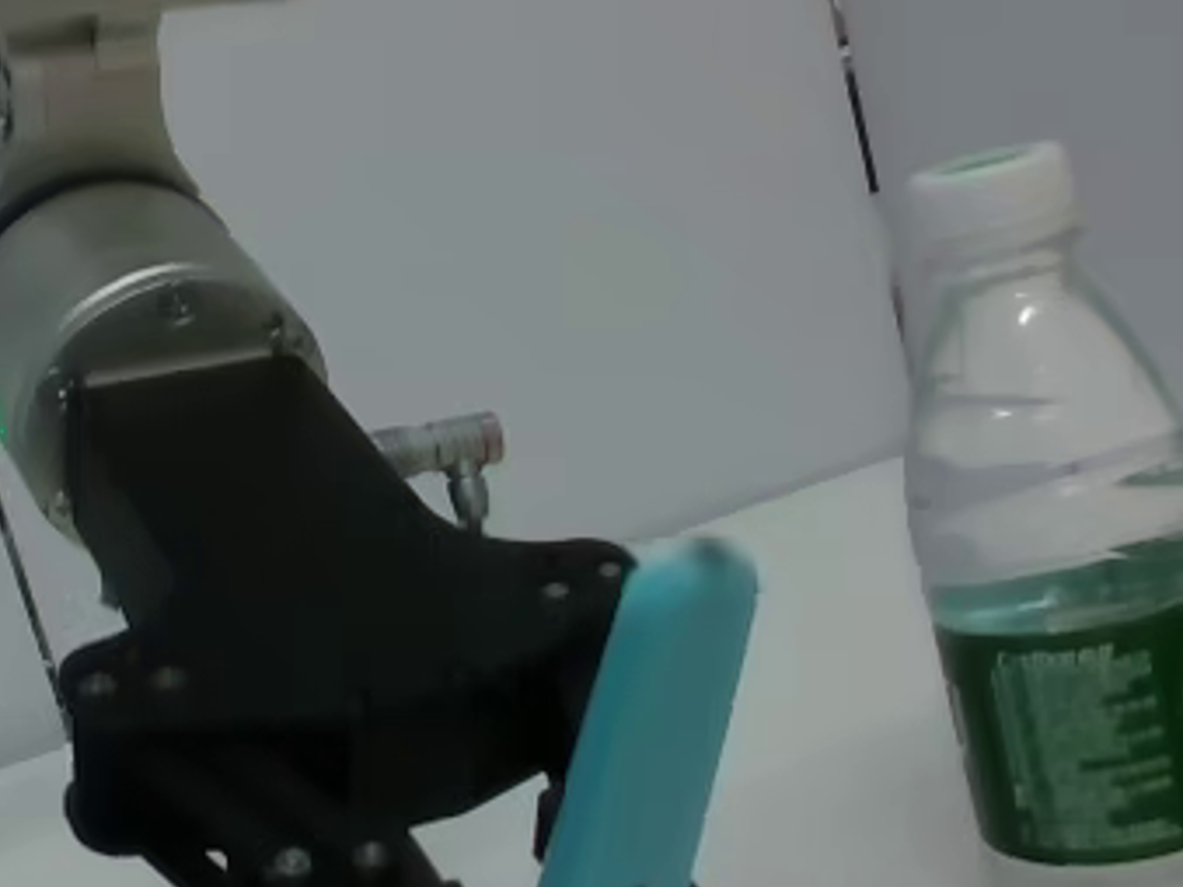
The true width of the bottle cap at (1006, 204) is 21 millimetres.
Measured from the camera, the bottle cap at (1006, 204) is 432 millimetres away.
